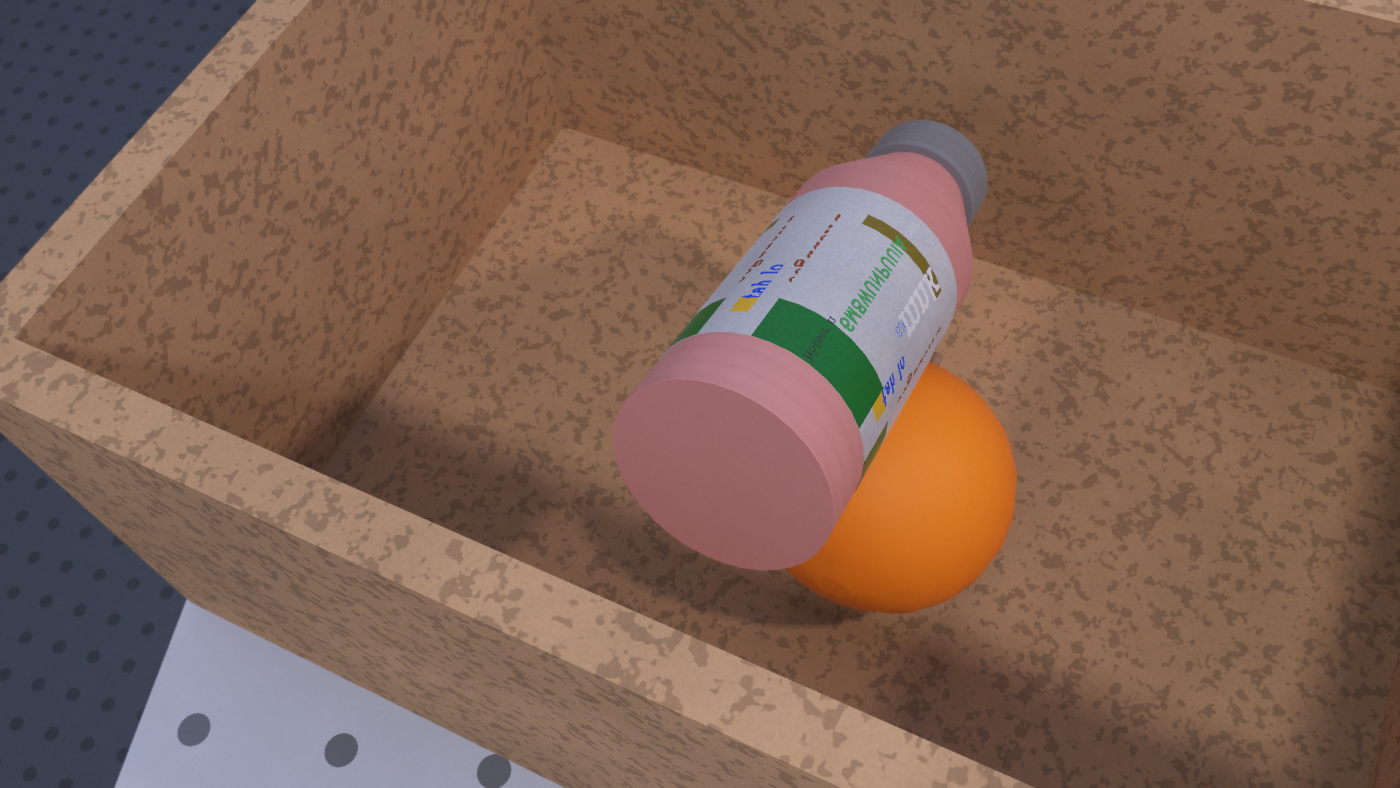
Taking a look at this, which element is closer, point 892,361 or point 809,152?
point 892,361

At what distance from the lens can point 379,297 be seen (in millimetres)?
357

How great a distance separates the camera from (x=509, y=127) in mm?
390

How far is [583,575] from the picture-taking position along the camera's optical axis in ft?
1.11

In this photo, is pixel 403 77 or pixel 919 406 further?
pixel 403 77

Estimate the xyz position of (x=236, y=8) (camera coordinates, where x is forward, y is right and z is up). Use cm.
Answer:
(184.3, -67.1, 55.8)

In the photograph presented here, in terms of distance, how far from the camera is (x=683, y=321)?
0.38 meters

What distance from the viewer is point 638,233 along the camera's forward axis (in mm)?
396

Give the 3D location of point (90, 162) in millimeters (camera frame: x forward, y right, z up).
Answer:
(1706, -817, 310)

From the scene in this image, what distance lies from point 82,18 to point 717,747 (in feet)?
6.50

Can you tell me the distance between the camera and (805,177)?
1.265ft

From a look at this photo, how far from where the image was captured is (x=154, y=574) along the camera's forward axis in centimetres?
137.5

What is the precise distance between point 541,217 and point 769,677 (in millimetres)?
236

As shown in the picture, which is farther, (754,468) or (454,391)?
(454,391)

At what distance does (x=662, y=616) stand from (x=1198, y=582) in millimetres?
136

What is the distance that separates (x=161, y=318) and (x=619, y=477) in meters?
0.13

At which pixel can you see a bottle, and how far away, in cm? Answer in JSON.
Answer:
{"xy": [806, 354], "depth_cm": 22.9}

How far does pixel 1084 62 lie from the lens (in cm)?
30.2
